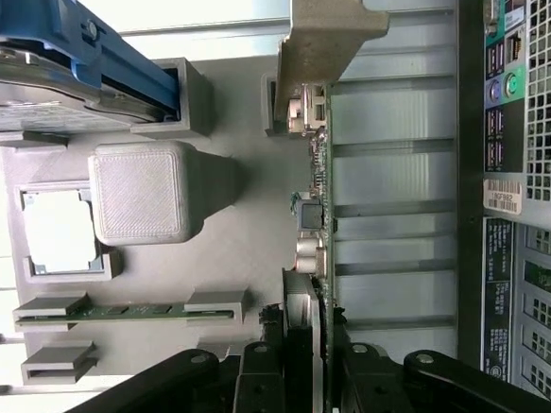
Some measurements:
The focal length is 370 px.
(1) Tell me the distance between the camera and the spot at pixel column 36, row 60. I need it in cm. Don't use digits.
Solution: Ten centimetres
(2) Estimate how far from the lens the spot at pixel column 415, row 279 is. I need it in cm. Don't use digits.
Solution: Twenty-five centimetres
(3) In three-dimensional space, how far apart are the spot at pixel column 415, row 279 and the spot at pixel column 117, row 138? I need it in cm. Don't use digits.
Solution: Twenty-two centimetres
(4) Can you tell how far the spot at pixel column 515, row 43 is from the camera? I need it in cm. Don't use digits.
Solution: Nineteen centimetres
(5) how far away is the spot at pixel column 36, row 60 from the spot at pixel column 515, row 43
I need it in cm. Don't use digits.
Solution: Twenty-one centimetres
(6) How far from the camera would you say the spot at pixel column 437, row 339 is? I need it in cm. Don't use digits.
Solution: Twenty-five centimetres
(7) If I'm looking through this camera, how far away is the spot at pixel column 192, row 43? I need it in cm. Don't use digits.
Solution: Twenty-four centimetres
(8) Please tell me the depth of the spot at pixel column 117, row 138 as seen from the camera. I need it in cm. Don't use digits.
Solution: Twenty-four centimetres
